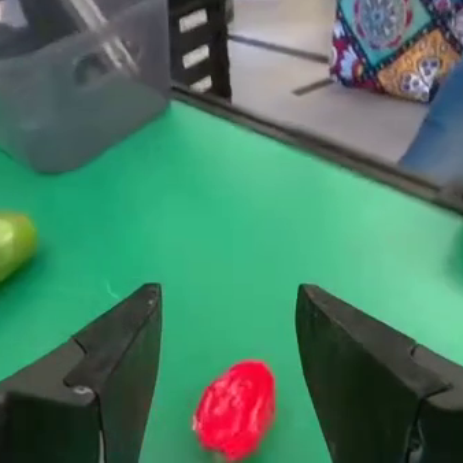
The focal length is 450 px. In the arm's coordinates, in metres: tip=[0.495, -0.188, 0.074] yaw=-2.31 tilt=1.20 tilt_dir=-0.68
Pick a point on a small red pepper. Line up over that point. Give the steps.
Small red pepper: at (234, 406)
Spot straight below the gripper: (247, 402)
Error right in the picture ≈ -0.004 m
Error up in the picture ≈ -0.001 m
Picture right, in the arm's axes = (cos(yaw), sin(yaw)) = (cos(-2.31), sin(-2.31)) = (-0.674, -0.739)
Picture up, in the arm's axes = (-sin(yaw), cos(yaw)) = (0.739, -0.674)
Move = error right * picture right + error up * picture up = -0.004 * (-0.674, -0.739) + (-0.001) * (0.739, -0.674) = (0.002, 0.004) m
New position = tip + move = (0.495, -0.188) + (0.002, 0.004) = (0.497, -0.184) m
Distance to move = sqrt(0.002^2 + 0.004^2) = 0.004 m
Lined up before the move (within 0.02 m)? 0.004 < 0.02, so yes
